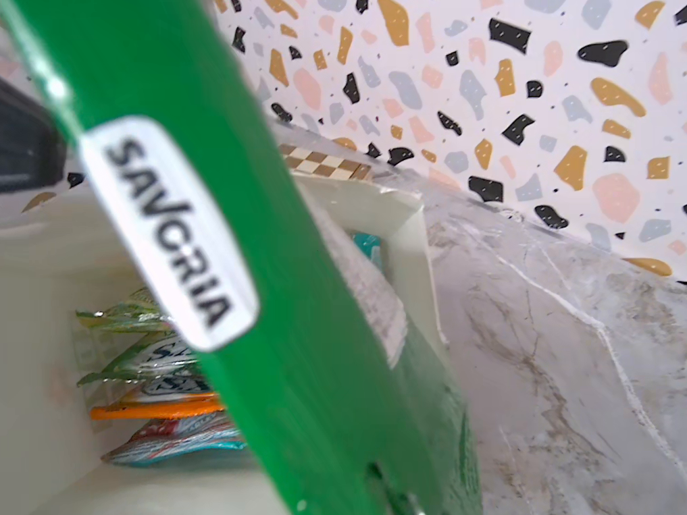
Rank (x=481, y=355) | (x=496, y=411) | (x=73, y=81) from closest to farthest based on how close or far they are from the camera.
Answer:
1. (x=73, y=81)
2. (x=496, y=411)
3. (x=481, y=355)

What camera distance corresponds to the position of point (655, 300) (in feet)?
1.571

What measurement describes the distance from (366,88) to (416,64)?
0.322 feet

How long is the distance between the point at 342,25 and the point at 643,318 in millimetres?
536

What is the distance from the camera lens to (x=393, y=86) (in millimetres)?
666

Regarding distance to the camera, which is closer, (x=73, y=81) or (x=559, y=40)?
(x=73, y=81)

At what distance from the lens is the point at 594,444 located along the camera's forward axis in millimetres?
363

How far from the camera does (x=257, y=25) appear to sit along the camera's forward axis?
2.538 ft

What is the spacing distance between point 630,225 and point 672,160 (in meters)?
0.089

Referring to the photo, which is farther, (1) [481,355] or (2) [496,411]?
(1) [481,355]

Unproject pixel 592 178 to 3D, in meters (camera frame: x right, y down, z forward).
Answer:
(0.314, -0.092, 0.538)

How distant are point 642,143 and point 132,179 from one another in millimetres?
572

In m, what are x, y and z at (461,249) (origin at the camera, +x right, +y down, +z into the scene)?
(0.150, -0.009, 0.559)

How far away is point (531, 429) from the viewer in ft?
1.244

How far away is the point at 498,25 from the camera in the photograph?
20.87 inches

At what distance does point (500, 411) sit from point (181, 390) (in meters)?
0.271

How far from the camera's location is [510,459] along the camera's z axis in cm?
36.2

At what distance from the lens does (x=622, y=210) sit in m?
0.530

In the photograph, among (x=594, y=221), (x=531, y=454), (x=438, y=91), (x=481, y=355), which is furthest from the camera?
(x=438, y=91)

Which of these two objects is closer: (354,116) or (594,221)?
(594,221)

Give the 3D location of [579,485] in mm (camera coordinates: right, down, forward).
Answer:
(196, 176, 339)

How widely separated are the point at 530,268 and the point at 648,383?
177 millimetres

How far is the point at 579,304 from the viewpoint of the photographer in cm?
48.2
